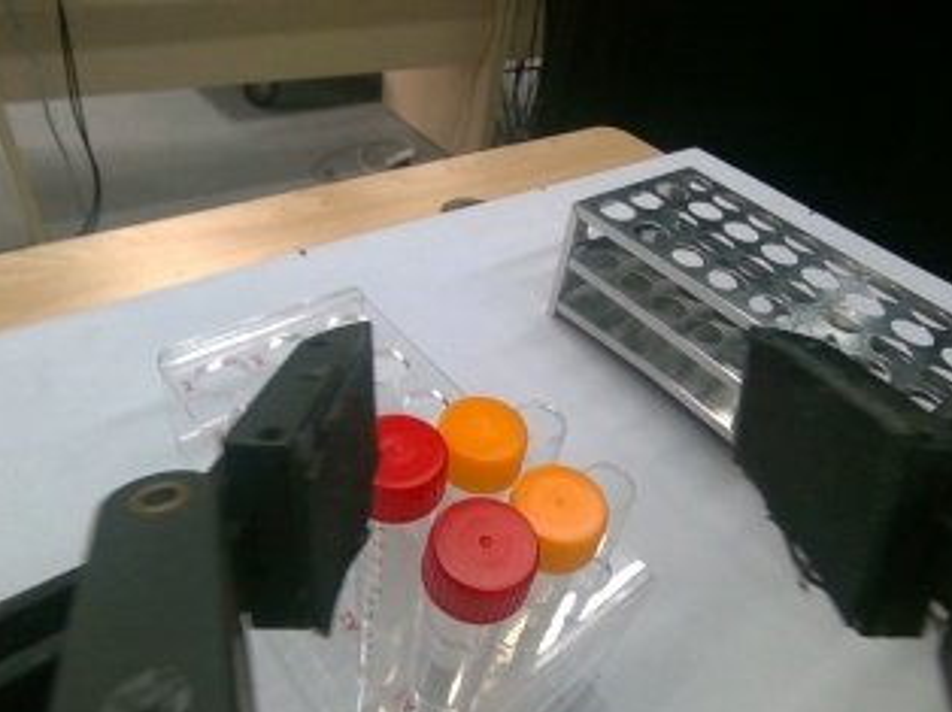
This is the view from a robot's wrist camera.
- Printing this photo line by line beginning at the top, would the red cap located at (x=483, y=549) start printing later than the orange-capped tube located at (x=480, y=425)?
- Yes
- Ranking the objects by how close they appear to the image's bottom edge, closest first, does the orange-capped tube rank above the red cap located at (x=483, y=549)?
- No
